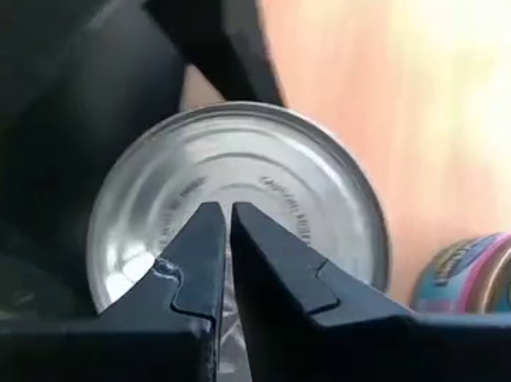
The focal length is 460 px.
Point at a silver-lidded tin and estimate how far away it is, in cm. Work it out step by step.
Location: (232, 152)
Opposite edges: (94, 211), (371, 190)
Apparent span = sqrt((371 - 94)^2 + (211 - 190)^2) = 278 px
Real span ≈ 8.2 cm
Distance from the camera = focal length * real span / apparent span = 460 * 8.2 / 278 = 13.6 cm
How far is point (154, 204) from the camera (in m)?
0.137
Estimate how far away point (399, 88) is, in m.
0.208
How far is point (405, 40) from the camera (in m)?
0.215
